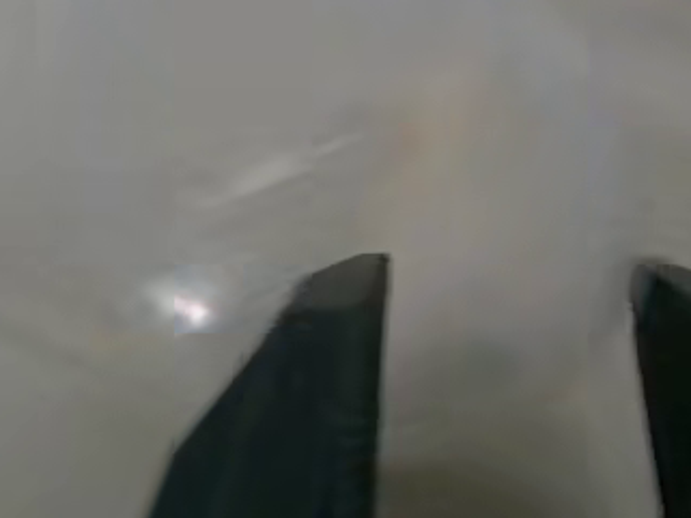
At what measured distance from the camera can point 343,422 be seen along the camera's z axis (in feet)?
0.22

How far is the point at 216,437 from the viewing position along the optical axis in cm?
6.9

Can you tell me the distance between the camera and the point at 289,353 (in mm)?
75

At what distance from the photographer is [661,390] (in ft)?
0.27

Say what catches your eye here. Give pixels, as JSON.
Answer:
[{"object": "small clear plastic funnel", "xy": [450, 177]}]
